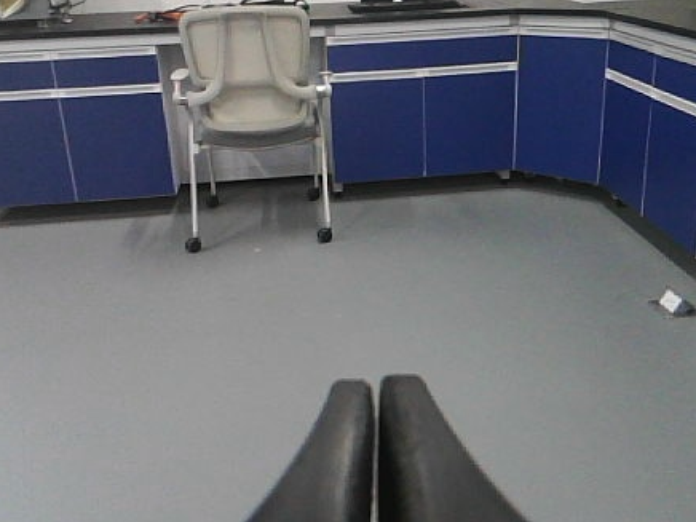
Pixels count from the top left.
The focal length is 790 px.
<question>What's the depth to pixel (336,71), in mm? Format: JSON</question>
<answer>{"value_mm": 3058}</answer>
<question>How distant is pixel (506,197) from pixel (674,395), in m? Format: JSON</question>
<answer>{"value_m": 1.510}</answer>
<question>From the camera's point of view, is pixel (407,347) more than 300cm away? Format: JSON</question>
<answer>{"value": false}</answer>
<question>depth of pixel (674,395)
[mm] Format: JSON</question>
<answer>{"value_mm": 1826}</answer>
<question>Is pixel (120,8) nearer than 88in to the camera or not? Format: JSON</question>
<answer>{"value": false}</answer>
